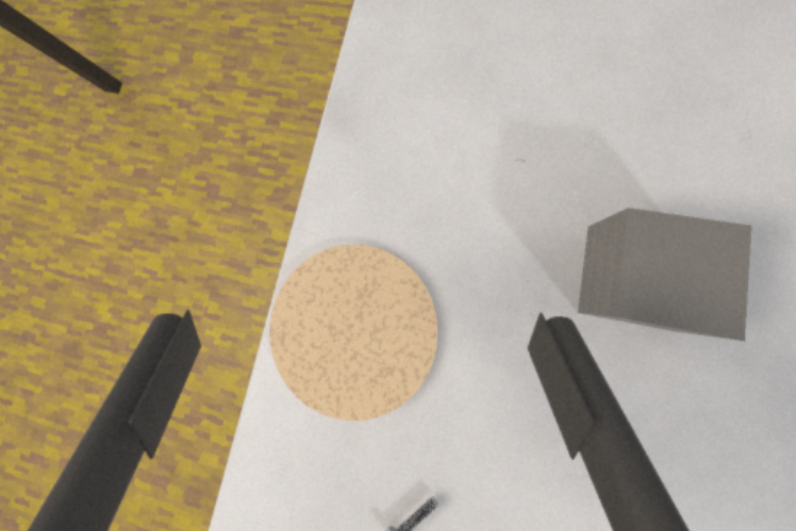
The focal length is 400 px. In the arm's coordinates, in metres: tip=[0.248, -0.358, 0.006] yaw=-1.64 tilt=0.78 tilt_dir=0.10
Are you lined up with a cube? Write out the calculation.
Cube: pixel (667, 273)
Spot straight below the gripper: (394, 316)
Error right in the picture ~ 0.112 m
Error up in the picture ~ 0.020 m
Picture right, in the arm's axes = (cos(yaw), sin(yaw)) = (cos(-1.64), sin(-1.64)) = (-0.069, -0.998)
Picture up, in the arm's axes = (-sin(yaw), cos(yaw)) = (0.998, -0.069)
Move = error right * picture right + error up * picture up = 0.112 * (-0.069, -0.998) + 0.020 * (0.998, -0.069) = (0.012, -0.113) m
Goal = tip + move = (0.248, -0.358) + (0.012, -0.113) = (0.260, -0.471) m
Length of the move = sqrt(0.012**2 + (-0.113)**2) = 0.114 m
Lined up (within 0.02 m)? 0.114 >= 0.02, so no
